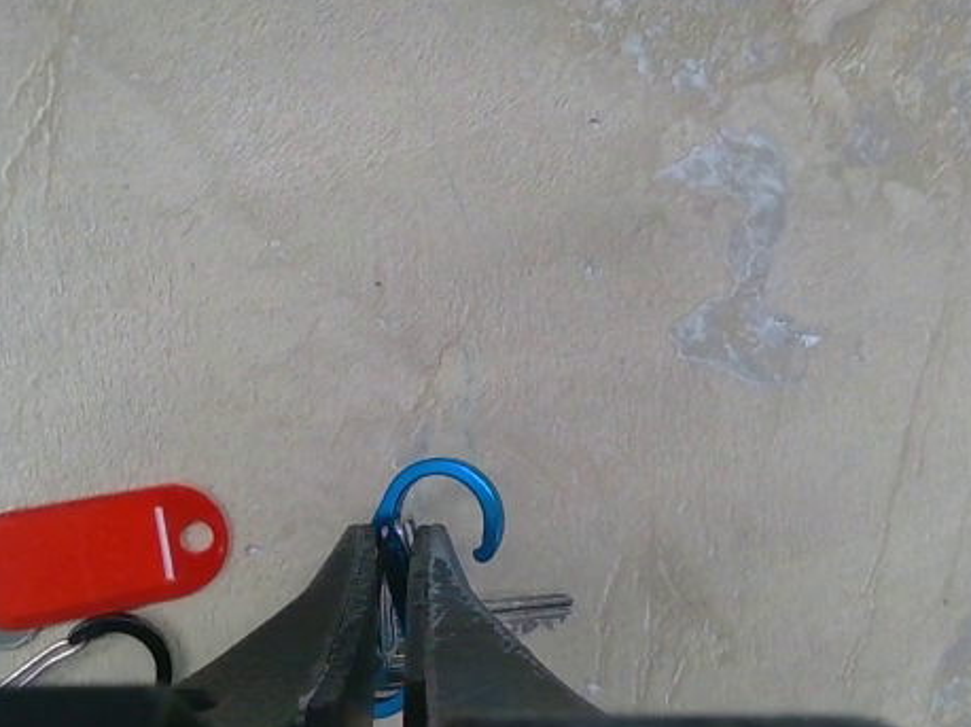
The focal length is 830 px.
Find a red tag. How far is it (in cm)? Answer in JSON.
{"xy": [117, 552], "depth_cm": 15.4}
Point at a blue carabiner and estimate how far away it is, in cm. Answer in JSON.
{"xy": [431, 467], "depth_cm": 16.6}
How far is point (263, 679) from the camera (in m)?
0.08
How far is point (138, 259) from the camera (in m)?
0.16
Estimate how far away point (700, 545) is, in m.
0.19
